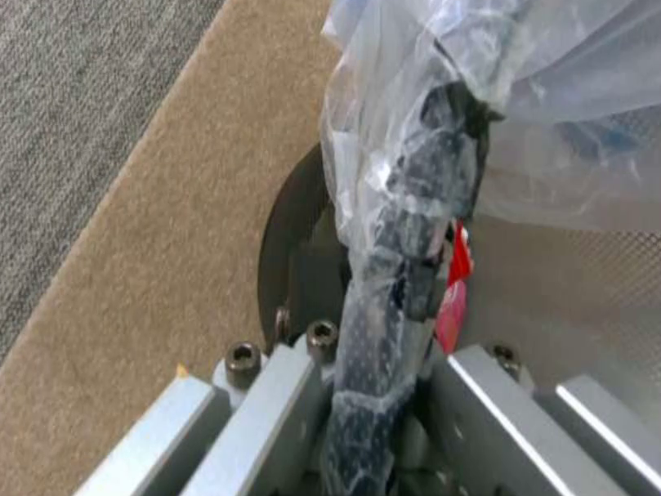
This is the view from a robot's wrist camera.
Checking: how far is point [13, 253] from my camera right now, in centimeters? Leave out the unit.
33.9
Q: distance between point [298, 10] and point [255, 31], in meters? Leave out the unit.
0.048
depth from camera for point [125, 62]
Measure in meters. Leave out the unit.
0.378
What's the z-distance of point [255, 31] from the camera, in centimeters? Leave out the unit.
39.1
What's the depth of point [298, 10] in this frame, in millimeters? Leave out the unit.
401
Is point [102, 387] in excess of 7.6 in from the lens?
Yes.
